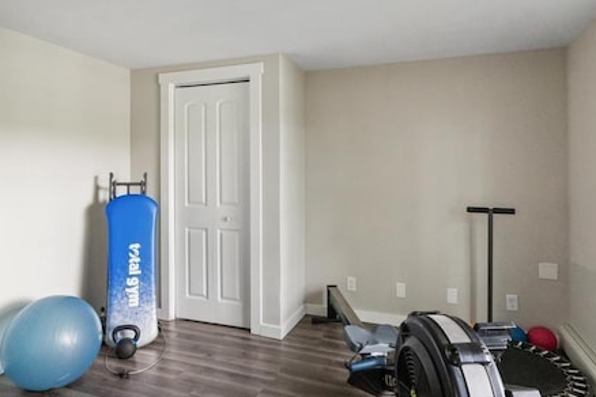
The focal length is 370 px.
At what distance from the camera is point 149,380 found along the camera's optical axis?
2427mm

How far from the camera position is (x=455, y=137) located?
3.18 m

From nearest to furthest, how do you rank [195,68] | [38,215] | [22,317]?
[22,317] → [38,215] → [195,68]

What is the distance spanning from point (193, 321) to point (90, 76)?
91.4 inches

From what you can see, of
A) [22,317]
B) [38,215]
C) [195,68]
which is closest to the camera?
[22,317]

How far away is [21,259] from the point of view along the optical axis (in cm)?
258

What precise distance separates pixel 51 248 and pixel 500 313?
358 centimetres

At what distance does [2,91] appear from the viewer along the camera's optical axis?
245 cm

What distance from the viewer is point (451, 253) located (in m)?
3.20

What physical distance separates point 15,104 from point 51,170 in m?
0.52

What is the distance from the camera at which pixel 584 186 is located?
2.59 meters

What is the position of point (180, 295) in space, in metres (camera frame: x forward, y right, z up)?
(3.47, -1.11, -0.91)

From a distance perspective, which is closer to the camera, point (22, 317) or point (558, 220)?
point (22, 317)

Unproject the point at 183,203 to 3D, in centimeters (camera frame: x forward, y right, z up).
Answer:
(341, -107, -4)

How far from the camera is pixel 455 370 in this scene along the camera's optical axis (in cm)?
90

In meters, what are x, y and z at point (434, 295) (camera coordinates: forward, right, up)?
(3.25, 1.17, -0.83)

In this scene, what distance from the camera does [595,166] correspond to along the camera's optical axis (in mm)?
2405

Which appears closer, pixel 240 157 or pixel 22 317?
pixel 22 317

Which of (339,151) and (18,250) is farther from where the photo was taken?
(339,151)

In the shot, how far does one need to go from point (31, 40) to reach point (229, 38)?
1.41m

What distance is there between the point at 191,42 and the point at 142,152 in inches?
48.2

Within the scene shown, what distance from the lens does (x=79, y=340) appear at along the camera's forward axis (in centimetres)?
227

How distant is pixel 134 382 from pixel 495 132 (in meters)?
3.25
